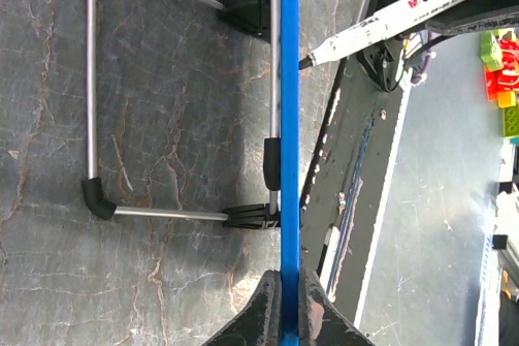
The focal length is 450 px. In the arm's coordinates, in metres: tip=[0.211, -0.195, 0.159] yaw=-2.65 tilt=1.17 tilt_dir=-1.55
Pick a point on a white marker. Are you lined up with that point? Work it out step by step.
White marker: at (402, 14)
Going straight down, the gripper lands at: (91, 274)
Error right in the image ≈ 0.025 m
Error up in the image ≈ 0.092 m
Image right, in the arm's axes = (cos(yaw), sin(yaw)) = (cos(-2.65), sin(-2.65)) = (-0.882, -0.472)
Image up, in the arm's axes = (-sin(yaw), cos(yaw)) = (0.472, -0.882)
Move = error right · image right + error up · image up = 0.025 · (-0.882, -0.472) + 0.092 · (0.472, -0.882) = (0.021, -0.093) m
Target = tip + move = (0.211, -0.195) + (0.021, -0.093) = (0.232, -0.288) m
Length of the move = √(0.021² + (-0.093)²) = 0.095 m
Lined up (within 0.02 m)? 0.095 ≥ 0.02, so no
